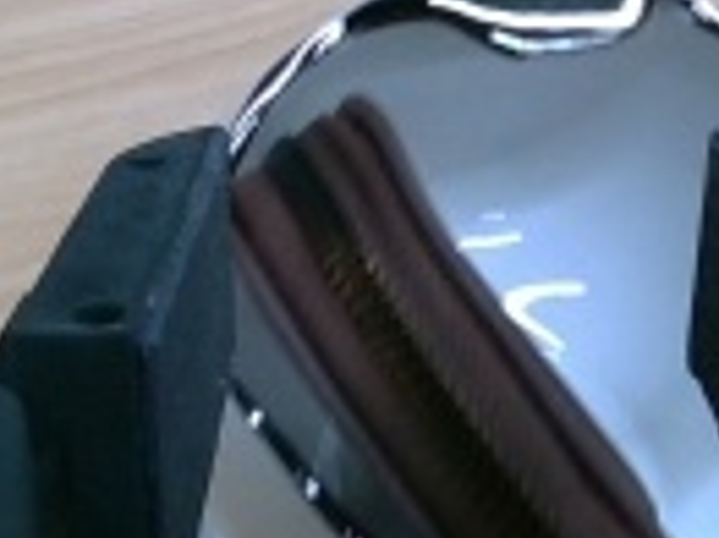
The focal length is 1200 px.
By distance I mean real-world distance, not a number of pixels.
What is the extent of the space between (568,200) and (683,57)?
0.044 meters

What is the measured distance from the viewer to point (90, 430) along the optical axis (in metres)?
0.074

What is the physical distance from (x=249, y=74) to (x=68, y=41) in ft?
0.189

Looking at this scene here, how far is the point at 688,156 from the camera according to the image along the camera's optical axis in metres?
0.243

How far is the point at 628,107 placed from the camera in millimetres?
242

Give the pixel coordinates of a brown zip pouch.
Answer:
(425, 381)

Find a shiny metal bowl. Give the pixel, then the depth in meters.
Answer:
(562, 123), 0.248 meters

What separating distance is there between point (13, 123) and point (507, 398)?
0.241 m

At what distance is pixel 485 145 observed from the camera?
0.248 metres

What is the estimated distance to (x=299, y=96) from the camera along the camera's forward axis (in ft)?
0.662

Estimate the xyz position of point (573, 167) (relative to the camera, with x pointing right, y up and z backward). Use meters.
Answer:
(0.046, 0.022, -0.254)

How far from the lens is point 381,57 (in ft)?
0.663

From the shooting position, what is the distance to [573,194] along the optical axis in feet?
0.845

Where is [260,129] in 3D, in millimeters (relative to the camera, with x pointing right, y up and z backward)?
(-17, 24, -199)

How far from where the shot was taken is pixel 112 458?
75 millimetres
